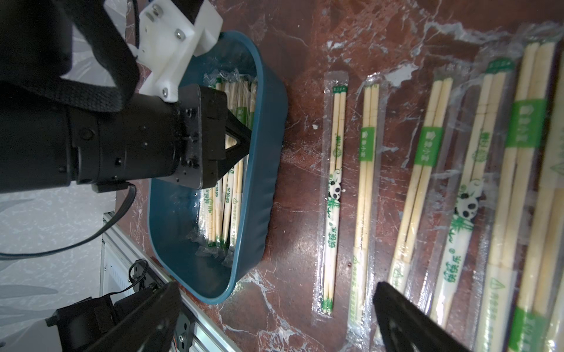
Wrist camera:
Which way and how far, horizontally and vertically, to line the fingers up with the green label at (431, 133)? (in cm) No need to be exact. Positive means right and down.
[11, -5]
How far ahead of the fingertips is the green label at (431, 133), measured along the gripper's pointing direction? (in cm) No need to be exact.
8
